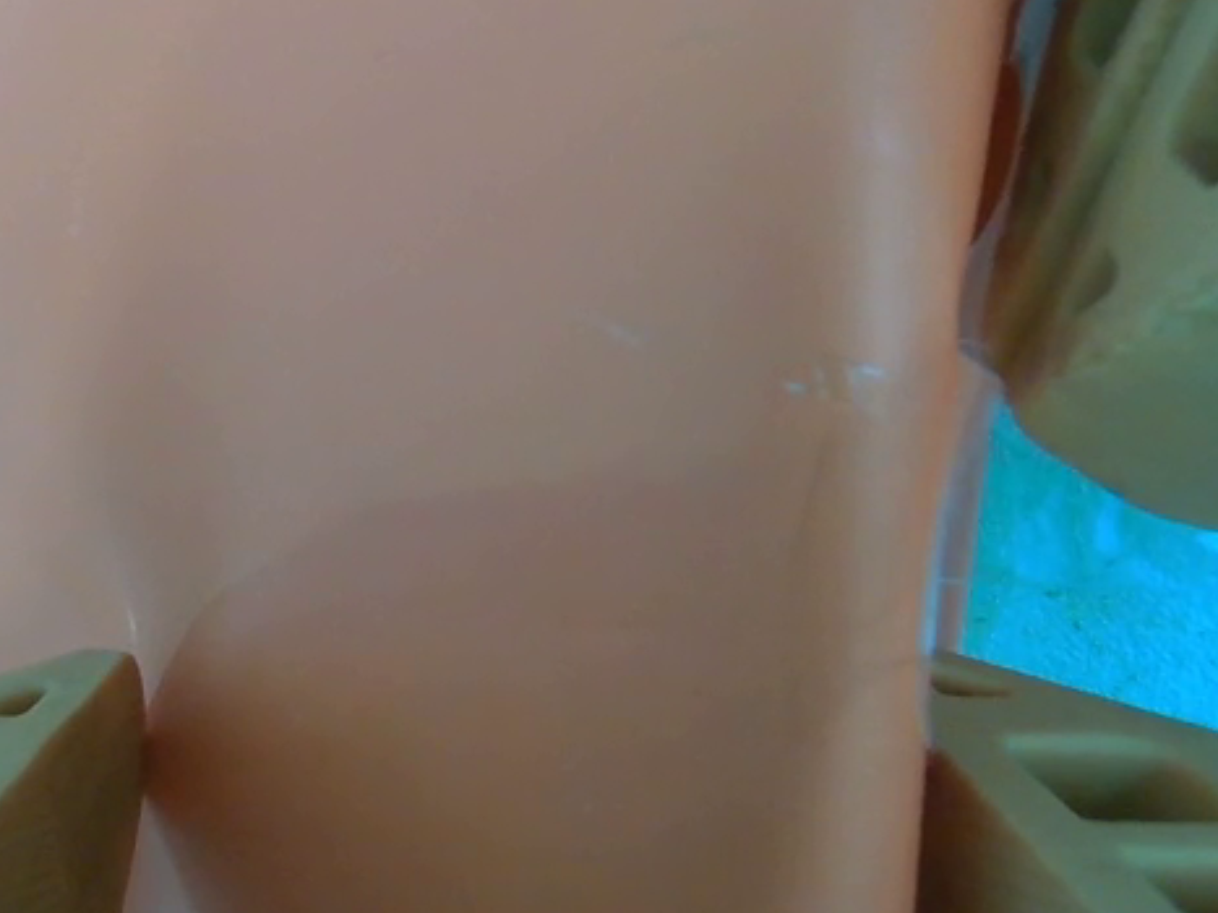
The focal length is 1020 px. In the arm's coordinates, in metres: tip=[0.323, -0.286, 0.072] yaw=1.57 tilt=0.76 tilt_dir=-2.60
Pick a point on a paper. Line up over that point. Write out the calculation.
Paper: at (478, 217)
Where the gripper would land: (475, 685)
Gap right in the image ≈ 0.009 m
Gap up in the image ≈ 0.040 m
Image right, in the arm's axes = (cos(yaw), sin(yaw)) = (cos(1.57), sin(1.57)) = (0.001, 1.000)
Image up, in the arm's axes = (-sin(yaw), cos(yaw)) = (-1.000, 0.001)
Move = gap right × image right + gap up × image up = 0.009 × (0.001, 1.000) + 0.040 × (-1.000, 0.001) = (-0.040, 0.009) m
New position = tip + move = (0.323, -0.286) + (-0.040, 0.009) = (0.283, -0.277) m
Distance to move = √((-0.040)² + 0.009²) = 0.041 m
Lined up before moving (within 0.02 m)? 0.041 ≥ 0.02, so no
